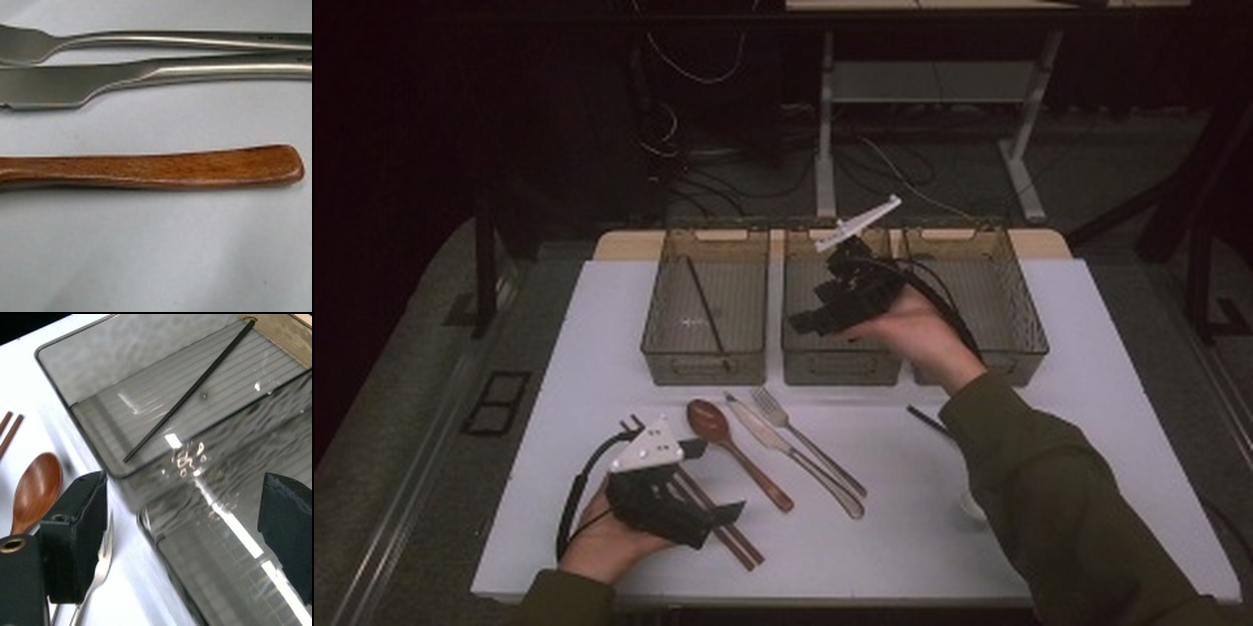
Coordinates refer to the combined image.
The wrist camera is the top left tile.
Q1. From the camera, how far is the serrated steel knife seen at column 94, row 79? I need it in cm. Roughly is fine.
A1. Around 18 centimetres.

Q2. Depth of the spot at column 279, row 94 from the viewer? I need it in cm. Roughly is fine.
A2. Looks like 19 centimetres.

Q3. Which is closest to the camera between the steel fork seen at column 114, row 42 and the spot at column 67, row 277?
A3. That's the spot at column 67, row 277.

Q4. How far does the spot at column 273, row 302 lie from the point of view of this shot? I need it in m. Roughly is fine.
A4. Its depth is about 0.13 metres.

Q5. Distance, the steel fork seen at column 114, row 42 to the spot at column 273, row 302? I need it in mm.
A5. ~122 millimetres

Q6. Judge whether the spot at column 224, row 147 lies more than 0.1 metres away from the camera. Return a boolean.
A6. True

